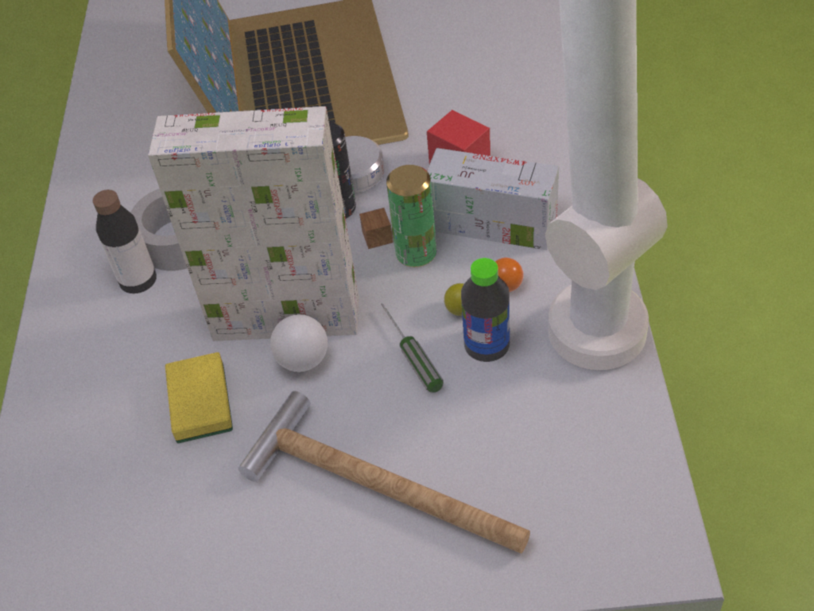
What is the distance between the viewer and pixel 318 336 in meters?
1.245

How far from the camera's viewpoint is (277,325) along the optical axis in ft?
4.129

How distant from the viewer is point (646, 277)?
217.6 cm

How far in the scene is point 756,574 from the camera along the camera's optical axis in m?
1.755

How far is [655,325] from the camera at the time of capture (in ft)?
6.875

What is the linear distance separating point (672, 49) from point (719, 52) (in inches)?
4.35

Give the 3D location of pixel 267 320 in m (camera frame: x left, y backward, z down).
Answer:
(0.166, -1.289, 0.018)

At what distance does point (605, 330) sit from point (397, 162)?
0.427m

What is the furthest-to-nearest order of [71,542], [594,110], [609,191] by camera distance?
[71,542] > [609,191] > [594,110]

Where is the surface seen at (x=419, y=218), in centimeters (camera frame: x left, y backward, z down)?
(-1.5, -130.4, -10.5)

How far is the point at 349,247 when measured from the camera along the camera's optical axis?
1.269 m

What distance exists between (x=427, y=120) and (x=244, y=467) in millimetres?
618

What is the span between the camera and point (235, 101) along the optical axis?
61.83 inches

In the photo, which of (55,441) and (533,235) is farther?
(533,235)

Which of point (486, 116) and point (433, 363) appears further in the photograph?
point (486, 116)

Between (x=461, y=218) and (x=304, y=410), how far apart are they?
0.329 m

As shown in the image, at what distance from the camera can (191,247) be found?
1.192 metres
